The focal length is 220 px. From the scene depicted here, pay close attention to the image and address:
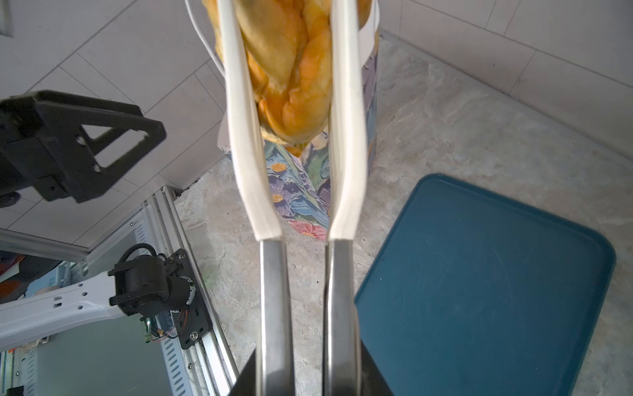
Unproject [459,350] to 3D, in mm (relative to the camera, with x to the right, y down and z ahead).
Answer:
(227, 187, 323)

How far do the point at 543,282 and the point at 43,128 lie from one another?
0.586 metres

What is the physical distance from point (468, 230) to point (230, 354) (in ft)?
1.566

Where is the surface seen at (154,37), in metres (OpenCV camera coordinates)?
(-0.296, -0.326, 0.438)

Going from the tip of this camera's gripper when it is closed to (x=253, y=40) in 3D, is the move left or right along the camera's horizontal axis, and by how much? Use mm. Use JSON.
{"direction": "left", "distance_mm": 18}

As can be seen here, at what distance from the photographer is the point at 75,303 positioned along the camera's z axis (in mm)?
337

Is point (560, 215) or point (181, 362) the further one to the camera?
point (181, 362)

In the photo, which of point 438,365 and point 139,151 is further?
point 438,365

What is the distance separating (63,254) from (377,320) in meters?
0.804

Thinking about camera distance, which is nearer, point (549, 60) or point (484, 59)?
point (549, 60)

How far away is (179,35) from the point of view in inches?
17.92

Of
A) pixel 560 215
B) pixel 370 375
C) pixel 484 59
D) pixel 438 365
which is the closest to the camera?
pixel 370 375

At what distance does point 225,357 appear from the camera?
0.425 meters

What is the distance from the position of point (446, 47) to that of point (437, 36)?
0.102ft

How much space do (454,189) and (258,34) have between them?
43.4 centimetres

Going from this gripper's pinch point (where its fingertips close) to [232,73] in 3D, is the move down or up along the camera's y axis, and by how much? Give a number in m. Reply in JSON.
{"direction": "up", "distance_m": 0.094}

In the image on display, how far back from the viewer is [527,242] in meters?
0.344

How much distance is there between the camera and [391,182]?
0.446 meters

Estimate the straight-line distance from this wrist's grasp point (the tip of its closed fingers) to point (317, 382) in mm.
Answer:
346

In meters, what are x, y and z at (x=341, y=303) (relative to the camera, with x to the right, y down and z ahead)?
(0.011, 0.025, 0.065)

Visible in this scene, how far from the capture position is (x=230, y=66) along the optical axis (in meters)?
0.073

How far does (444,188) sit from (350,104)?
416 millimetres

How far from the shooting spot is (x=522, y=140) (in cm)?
40.3

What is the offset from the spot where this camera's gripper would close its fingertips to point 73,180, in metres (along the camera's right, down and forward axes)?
(-0.188, -0.077, 0.087)

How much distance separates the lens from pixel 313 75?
8.9 cm

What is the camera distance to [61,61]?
15.47 inches

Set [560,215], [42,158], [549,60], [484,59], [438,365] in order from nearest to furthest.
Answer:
[42,158] → [438,365] → [560,215] → [549,60] → [484,59]
